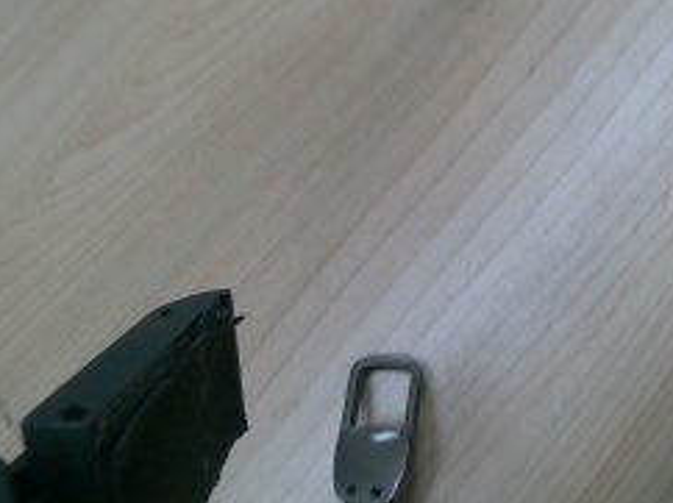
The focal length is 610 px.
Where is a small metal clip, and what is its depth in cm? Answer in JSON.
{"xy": [374, 446], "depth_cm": 16.4}
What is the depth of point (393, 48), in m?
0.198
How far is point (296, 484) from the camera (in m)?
0.180
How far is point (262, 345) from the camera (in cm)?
18.9
